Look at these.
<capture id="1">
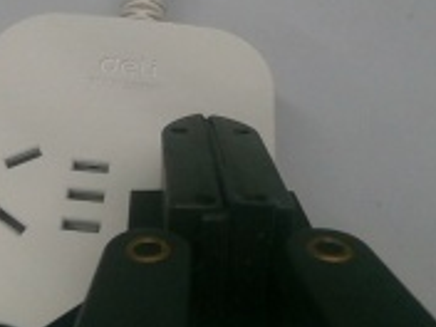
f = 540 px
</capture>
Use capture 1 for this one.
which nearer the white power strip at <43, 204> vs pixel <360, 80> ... the white power strip at <43, 204>
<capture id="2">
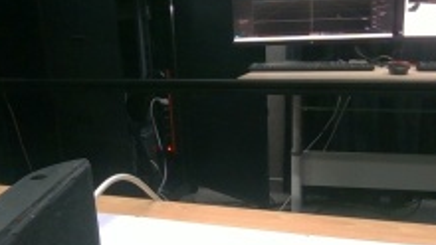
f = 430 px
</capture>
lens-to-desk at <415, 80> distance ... 119.5 cm
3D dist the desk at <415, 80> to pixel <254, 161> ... 118.5 cm
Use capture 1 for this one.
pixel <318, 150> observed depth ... 16.3 cm
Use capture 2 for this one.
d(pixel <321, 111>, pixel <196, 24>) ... 79.9 cm
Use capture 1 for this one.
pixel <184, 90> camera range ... 13.3 cm
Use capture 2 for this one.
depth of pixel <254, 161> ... 227.4 cm
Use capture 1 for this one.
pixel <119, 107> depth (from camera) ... 12.7 cm
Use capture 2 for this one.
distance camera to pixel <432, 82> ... 113.1 cm
